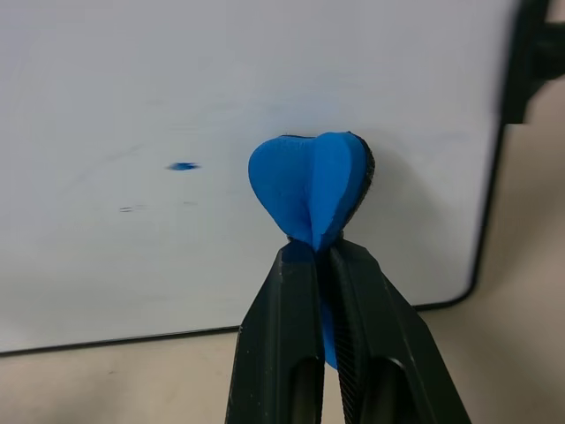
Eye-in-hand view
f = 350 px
1. depth of the blue eraser at pixel 309,180
95 millimeters
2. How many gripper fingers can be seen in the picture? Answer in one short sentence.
There are two gripper fingers in view.
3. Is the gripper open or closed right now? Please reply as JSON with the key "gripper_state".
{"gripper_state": "closed"}
4. Of the spot at pixel 444,56 and the spot at pixel 421,230, which has the smaller depth?
the spot at pixel 444,56
5. I need to know if the spot at pixel 463,270 is closer than 80 millimeters to the camera. (Y/N)
N
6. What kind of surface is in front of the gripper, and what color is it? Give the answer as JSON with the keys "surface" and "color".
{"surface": "flat board with a dark edge", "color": "white"}
